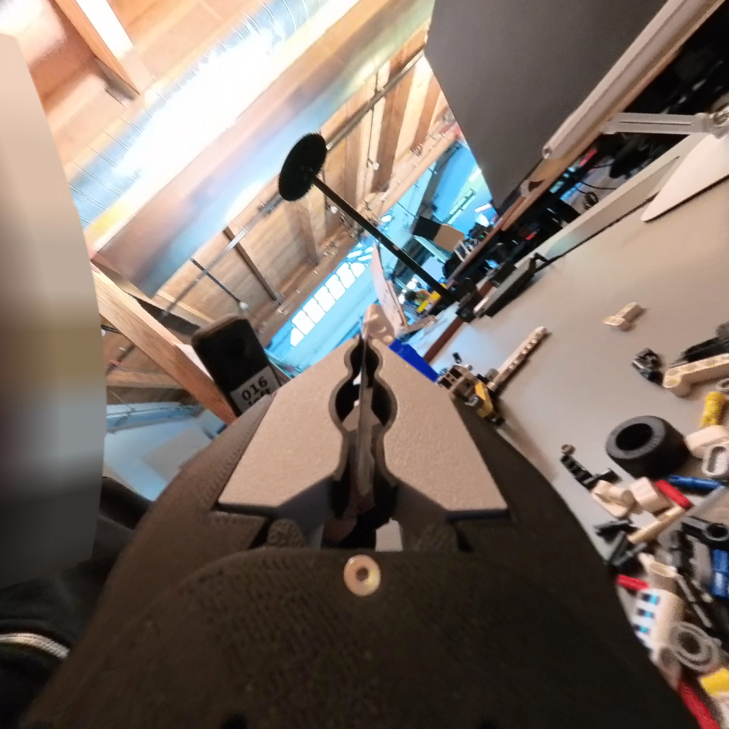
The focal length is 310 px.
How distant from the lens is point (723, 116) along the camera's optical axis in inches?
13.00

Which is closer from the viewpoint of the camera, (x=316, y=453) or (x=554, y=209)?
(x=316, y=453)

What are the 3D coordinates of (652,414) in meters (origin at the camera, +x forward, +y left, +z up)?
(0.171, -0.161, -0.028)

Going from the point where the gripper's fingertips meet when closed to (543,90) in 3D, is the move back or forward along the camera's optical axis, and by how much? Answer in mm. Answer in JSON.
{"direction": "forward", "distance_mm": 188}

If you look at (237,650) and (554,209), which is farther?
(554,209)

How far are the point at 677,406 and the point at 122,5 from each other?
3.324m

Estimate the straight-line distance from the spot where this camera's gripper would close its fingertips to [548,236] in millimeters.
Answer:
3113

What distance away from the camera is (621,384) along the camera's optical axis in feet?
0.678

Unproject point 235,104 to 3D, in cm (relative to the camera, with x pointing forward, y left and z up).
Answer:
(215.1, 90.7, 182.8)

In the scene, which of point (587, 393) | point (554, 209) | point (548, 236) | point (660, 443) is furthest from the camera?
point (548, 236)

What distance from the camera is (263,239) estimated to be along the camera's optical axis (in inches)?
192.53

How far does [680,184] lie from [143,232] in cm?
296.2

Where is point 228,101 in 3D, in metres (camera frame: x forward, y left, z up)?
(2.075, 0.924, 1.781)

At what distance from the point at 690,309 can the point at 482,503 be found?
0.246 meters

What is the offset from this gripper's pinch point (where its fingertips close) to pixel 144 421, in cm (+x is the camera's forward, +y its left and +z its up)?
(431.8, 321.0, -84.4)

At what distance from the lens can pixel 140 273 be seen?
2434mm

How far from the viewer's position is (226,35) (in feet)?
6.023

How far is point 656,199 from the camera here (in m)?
0.369

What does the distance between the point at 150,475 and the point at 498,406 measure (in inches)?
181.47

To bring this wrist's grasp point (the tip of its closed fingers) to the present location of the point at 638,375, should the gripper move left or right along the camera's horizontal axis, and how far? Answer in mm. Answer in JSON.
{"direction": "right", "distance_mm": 179}

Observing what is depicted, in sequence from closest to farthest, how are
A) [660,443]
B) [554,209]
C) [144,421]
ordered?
[660,443] → [554,209] → [144,421]

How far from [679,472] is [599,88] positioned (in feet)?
1.112

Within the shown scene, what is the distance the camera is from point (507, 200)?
46.8cm

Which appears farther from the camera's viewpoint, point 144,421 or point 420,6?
point 144,421

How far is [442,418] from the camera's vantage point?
8.6 cm

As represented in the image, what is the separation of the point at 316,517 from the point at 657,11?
418 millimetres

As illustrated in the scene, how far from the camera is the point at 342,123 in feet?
14.028
